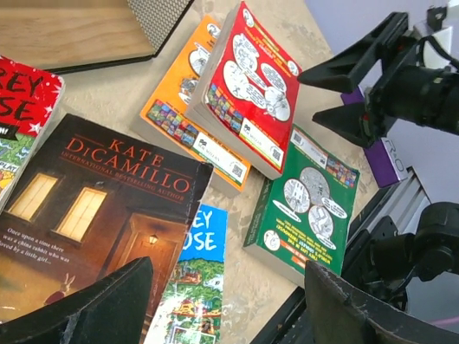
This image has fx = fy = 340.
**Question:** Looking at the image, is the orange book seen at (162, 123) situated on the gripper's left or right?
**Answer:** Left.

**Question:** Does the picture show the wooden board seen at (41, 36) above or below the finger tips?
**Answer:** Above.

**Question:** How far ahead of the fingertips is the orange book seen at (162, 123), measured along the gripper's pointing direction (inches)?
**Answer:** Around 7.8 inches.

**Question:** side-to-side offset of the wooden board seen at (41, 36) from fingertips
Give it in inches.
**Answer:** Left by 6.4 inches.

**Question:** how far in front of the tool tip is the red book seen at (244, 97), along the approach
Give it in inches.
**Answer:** Around 10.6 inches.

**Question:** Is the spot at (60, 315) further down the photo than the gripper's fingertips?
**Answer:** Yes.

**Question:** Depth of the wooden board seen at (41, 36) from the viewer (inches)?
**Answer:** Around 11.1 inches.

